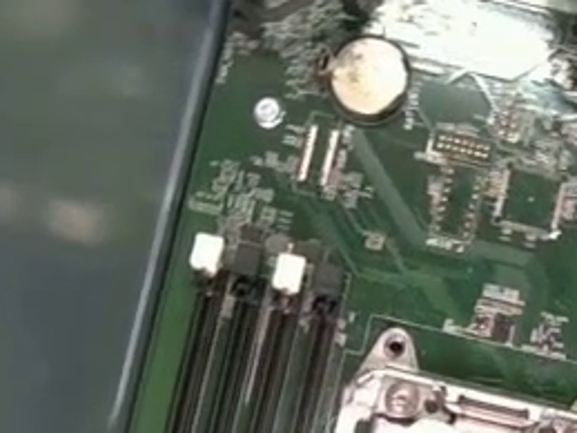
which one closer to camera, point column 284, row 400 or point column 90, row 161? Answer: point column 90, row 161
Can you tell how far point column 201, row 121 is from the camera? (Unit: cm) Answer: 24.3 cm
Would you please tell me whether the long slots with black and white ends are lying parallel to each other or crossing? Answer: They are lying parallel to each other, side by side.
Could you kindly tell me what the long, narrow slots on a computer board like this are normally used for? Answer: They are normally used for holding memory modules.
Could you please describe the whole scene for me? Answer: The photo looks down on a green circuit board covered in small electronic components. There is a round, shiny disc near the top, a row of long dark slots with black and white end clips at the lower left, and a metal bracket at the lower right. A smooth, blurry grey surface fills the left side.
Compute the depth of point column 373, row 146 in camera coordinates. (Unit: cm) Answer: 23.4 cm
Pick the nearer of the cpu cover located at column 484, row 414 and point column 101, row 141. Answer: point column 101, row 141
